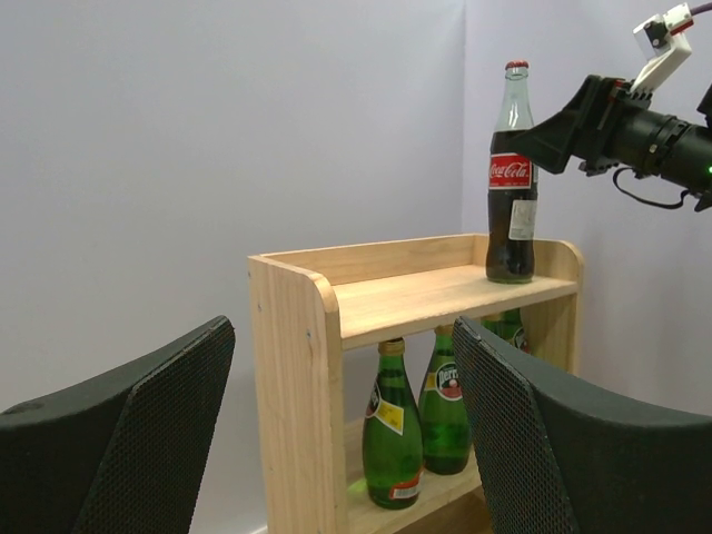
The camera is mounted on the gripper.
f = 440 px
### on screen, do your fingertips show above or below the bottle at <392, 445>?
Above.

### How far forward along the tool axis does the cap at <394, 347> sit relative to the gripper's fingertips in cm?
~14.9 centimeters.

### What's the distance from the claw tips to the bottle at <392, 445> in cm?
~34.7 centimeters.

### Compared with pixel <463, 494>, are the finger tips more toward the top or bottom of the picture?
Top.

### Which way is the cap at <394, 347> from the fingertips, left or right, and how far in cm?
4.3 centimeters right.

